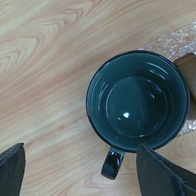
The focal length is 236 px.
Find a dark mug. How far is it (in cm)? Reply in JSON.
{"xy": [136, 101], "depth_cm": 28.7}
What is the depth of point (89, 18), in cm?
30.9
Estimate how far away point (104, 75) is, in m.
0.224
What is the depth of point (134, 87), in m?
0.286
